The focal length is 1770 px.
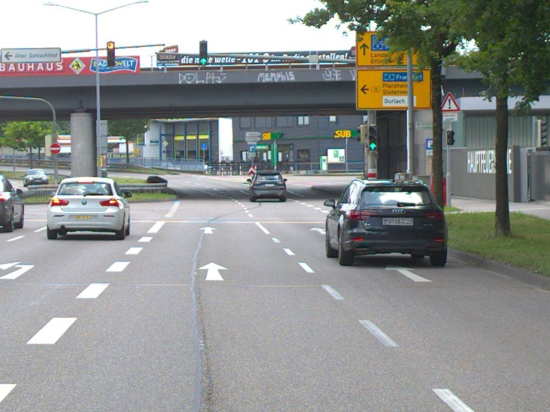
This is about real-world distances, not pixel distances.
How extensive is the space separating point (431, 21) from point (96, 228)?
9.39m

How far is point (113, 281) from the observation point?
2437 cm

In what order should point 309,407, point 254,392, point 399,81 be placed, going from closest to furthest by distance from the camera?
point 309,407
point 254,392
point 399,81

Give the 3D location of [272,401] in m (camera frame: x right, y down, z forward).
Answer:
(-0.02, 1.31, 11.94)

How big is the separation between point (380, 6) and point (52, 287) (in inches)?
942

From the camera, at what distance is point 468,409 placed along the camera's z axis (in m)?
11.7

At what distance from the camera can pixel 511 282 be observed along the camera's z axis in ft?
82.3

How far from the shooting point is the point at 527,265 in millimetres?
27158

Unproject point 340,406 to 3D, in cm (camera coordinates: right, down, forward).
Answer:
(43, 131, 1161)

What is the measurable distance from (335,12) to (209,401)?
33.2 metres

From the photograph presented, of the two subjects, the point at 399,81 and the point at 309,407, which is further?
the point at 399,81

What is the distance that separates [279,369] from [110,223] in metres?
26.1

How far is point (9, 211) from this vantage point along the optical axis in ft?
143

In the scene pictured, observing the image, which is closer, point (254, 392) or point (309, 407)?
point (309, 407)

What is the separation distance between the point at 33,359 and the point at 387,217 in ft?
46.8

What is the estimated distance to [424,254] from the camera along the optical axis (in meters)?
28.4

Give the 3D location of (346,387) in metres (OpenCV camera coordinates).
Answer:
(0.52, 1.30, 12.79)

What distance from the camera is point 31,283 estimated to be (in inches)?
948

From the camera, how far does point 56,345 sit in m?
15.4

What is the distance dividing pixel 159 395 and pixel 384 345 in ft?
13.6

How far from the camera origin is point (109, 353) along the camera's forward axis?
48.7 feet

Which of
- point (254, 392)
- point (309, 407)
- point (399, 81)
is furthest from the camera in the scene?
point (399, 81)
